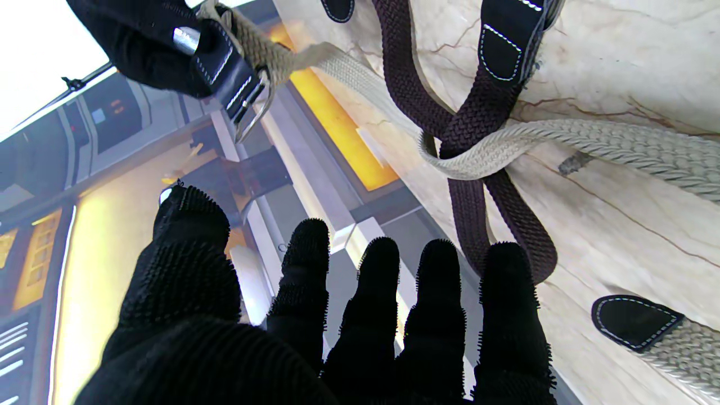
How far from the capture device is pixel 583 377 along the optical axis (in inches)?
12.59

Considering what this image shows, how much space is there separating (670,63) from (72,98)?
3.985 ft

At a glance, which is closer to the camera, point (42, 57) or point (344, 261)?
point (344, 261)

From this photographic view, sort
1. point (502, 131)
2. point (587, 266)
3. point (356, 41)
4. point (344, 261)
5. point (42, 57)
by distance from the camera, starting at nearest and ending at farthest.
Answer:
point (502, 131)
point (587, 266)
point (356, 41)
point (344, 261)
point (42, 57)

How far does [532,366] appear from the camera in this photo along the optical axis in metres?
0.09

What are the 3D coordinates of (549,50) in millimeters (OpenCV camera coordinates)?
(97, -79, 149)

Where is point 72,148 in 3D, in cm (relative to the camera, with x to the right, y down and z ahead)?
(-72.3, -16.8, 78.7)

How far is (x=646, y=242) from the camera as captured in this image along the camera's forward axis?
159mm

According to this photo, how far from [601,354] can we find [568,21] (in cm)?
27.0

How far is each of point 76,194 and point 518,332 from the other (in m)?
0.90

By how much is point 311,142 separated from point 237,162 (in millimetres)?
161

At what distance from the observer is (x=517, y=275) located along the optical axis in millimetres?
108

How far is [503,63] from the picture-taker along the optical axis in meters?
0.17

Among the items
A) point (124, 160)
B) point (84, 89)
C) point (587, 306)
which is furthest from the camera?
point (84, 89)

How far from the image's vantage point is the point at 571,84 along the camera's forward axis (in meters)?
0.15

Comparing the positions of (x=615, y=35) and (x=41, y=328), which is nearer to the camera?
(x=615, y=35)

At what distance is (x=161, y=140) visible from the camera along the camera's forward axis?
0.73 m

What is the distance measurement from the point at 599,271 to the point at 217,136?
28.04 inches

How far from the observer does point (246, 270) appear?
1.654ft

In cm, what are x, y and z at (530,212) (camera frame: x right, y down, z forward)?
(13.8, 0.0, 23.6)

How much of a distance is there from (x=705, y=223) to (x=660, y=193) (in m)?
0.02

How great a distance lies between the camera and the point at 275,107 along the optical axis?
0.72m
